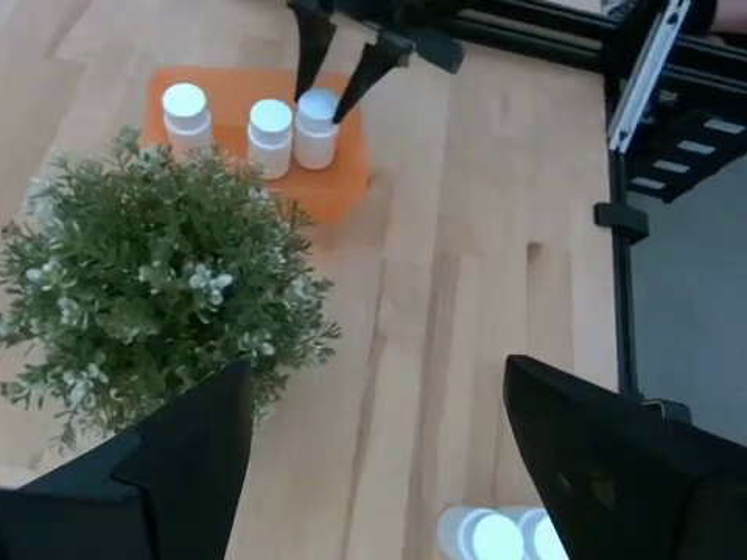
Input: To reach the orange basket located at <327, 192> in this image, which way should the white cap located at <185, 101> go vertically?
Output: down
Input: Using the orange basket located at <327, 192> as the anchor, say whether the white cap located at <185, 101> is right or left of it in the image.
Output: left
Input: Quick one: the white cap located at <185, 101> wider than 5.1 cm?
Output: no
